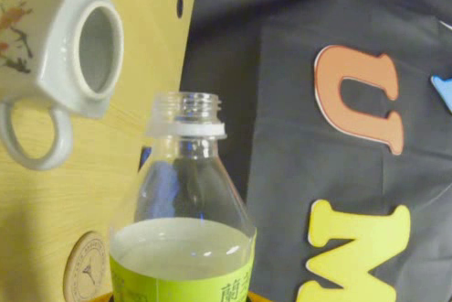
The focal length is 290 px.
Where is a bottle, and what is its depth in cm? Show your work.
Pixel: (180, 228)
Endpoints: (110, 252), (253, 252)
Span in the image = 253 - 110 = 143 px
Actual span ~ 5.3 cm
Depth = focal length * actual span / span in the image = 290 * 5.3 / 143 = 10.7 cm
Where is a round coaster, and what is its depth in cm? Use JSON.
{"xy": [87, 267], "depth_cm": 28.1}
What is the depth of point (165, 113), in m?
0.106
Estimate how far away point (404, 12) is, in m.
0.698
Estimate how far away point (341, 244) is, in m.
0.620
